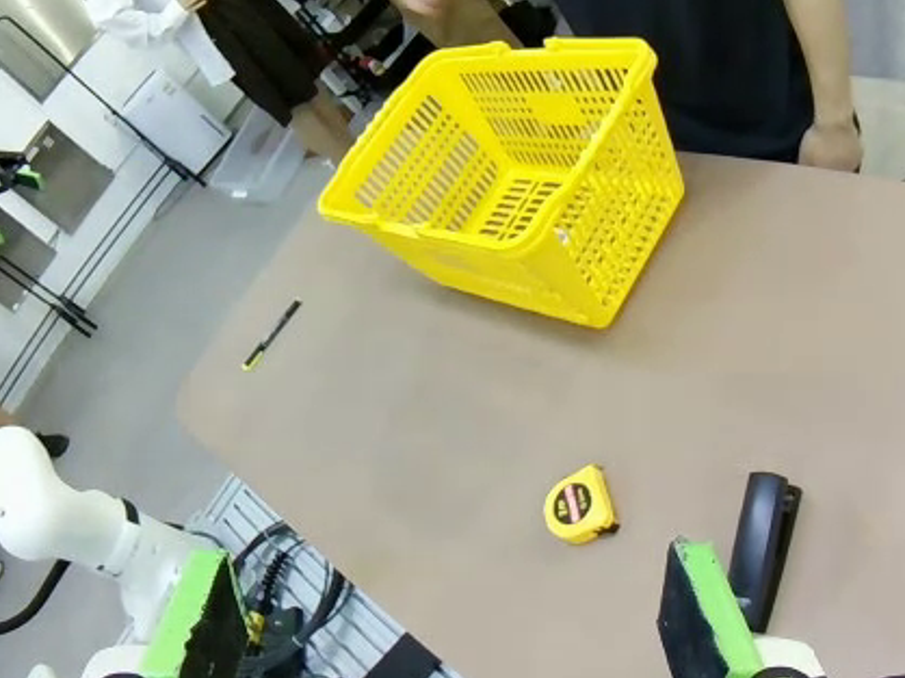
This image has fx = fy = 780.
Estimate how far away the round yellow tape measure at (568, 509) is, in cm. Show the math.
Real size ≈ 5.9 cm
Edges: (546, 516), (609, 497)
Size in the image = √((609 - 546)² + (516 - 497)²) = 66 px
Depth = focal length · real size / size in the image = 780 · 5.9 / 66 = 69.7 cm
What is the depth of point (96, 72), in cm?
407.7
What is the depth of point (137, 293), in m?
3.978
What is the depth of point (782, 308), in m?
0.673
